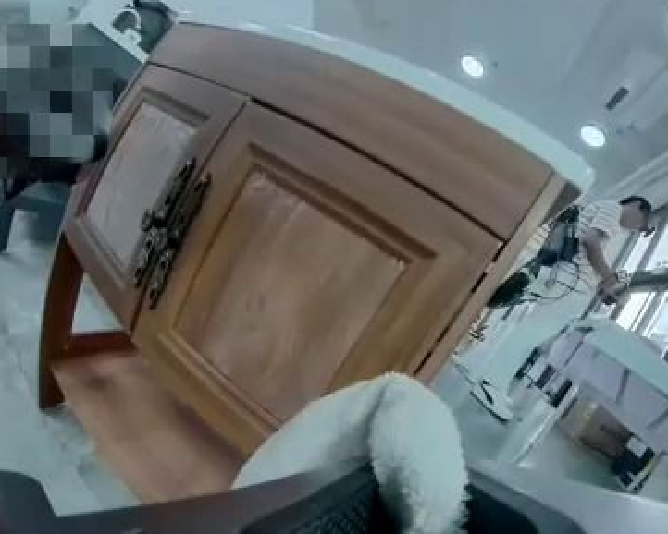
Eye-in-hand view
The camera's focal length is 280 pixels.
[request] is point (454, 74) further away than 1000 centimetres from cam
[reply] No
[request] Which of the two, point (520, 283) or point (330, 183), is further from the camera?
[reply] Point (520, 283)
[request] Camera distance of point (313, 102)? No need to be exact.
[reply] 25 centimetres
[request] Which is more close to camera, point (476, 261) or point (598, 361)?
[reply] Point (476, 261)
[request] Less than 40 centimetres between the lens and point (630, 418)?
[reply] No
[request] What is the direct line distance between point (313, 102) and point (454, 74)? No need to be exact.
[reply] 775 centimetres
